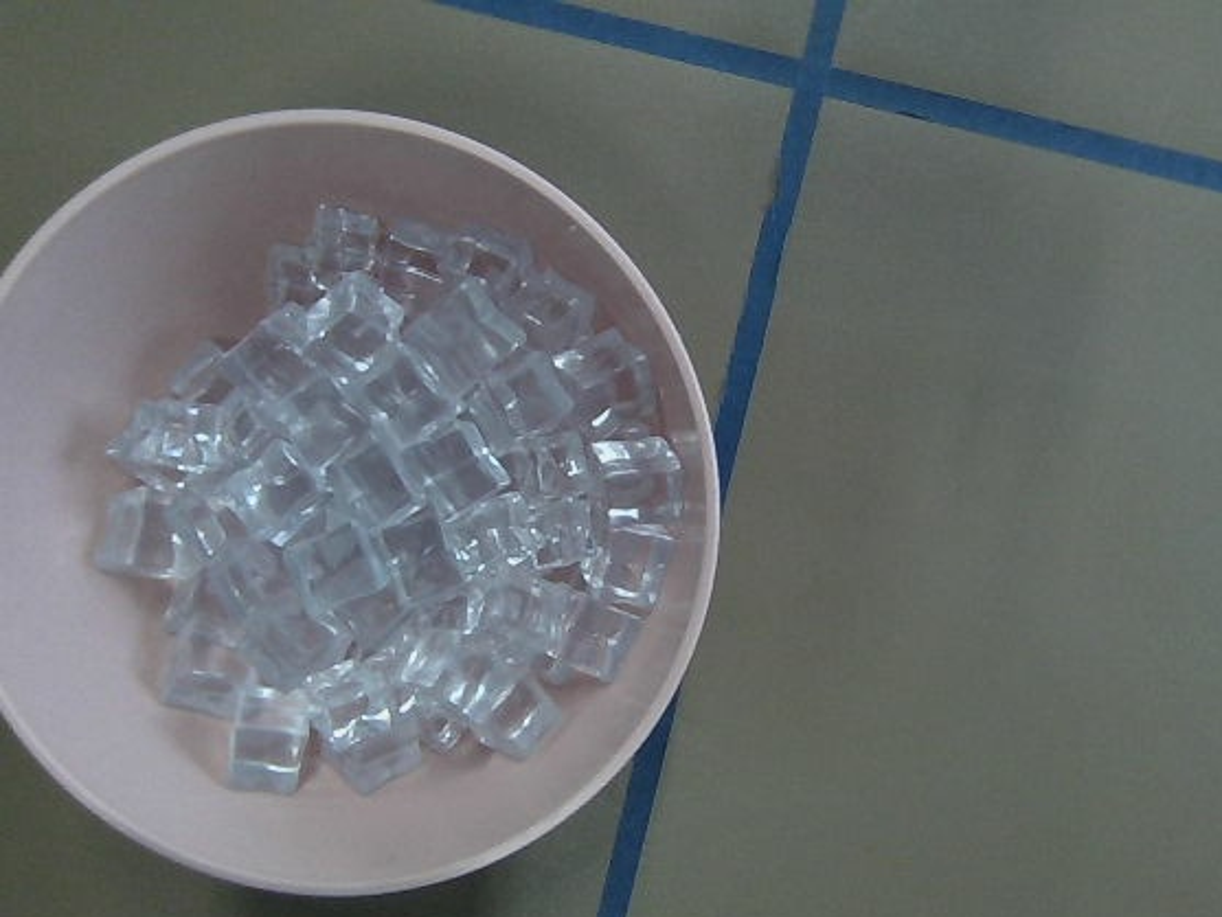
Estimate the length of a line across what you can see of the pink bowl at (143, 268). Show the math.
Physical span ≈ 20.0 cm
Edges: (359, 112), (359, 891)
Apparent span = 891 - 112 = 779 px
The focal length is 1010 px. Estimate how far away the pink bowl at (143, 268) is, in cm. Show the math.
Distance = focal length × physical span / apparent span = 1010 × 20.0 / 779 = 25.9 cm
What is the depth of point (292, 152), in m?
0.267
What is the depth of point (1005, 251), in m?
0.350
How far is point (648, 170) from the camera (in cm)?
34.9
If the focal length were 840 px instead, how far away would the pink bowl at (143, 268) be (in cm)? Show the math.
Distance = focal length × physical span / apparent span = 840 × 20.0 / 779 = 21.6 cm
